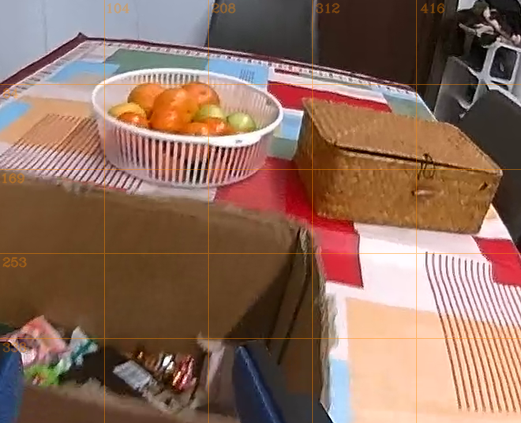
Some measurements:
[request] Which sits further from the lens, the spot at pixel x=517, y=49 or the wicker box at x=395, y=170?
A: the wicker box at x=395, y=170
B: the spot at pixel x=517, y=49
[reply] B
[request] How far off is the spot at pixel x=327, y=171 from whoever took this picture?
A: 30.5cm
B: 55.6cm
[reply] B
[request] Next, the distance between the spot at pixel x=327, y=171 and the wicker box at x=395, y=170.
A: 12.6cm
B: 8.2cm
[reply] B
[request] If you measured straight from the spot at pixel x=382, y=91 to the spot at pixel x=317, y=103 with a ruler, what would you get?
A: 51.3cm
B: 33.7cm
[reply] A
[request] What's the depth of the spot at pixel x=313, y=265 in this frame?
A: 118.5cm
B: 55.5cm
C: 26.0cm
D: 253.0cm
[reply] C
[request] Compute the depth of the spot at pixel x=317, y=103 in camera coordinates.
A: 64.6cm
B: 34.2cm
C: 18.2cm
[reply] A
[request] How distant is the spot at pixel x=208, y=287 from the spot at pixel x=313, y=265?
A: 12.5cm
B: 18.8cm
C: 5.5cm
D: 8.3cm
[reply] D
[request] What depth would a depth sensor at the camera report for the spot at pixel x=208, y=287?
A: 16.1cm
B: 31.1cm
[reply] B
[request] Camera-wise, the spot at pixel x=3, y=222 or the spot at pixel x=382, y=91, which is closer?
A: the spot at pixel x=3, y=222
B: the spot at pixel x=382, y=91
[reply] A
